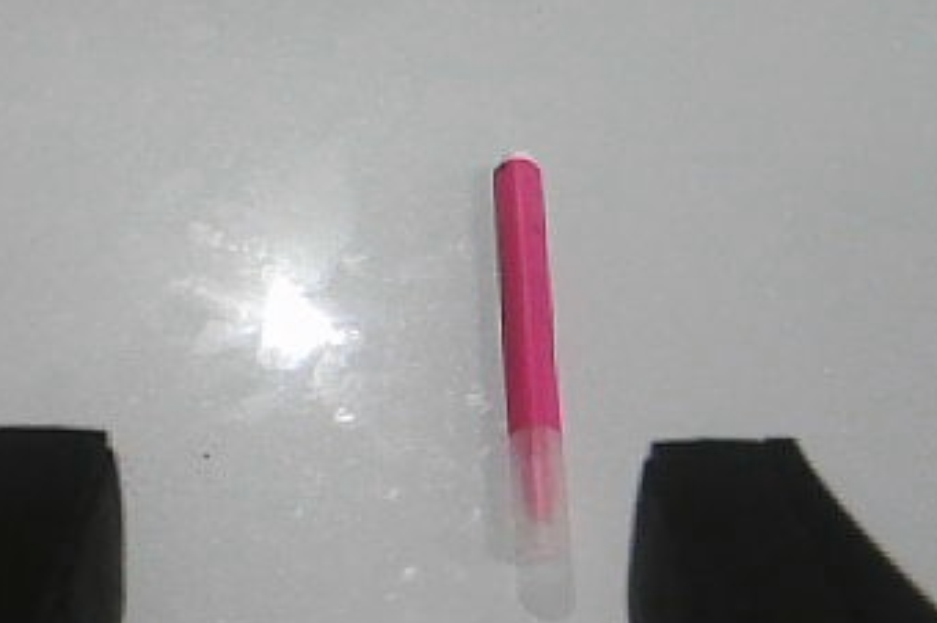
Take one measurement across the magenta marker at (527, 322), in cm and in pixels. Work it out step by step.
Real span: about 12.4 cm
Endpoints: (516, 155), (544, 559)
Apparent span = sqrt((544 - 516)^2 + (559 - 155)^2) = 405 px
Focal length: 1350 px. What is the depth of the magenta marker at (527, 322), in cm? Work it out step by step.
Depth = focal length * real span / apparent span = 1350 * 12.4 / 405 = 41.3 cm
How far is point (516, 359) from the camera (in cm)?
39.5
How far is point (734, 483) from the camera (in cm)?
10.5
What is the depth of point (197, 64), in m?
0.47
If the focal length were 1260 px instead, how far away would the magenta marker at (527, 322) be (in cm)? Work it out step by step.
Depth = focal length * real span / apparent span = 1260 * 12.4 / 405 = 38.6 cm
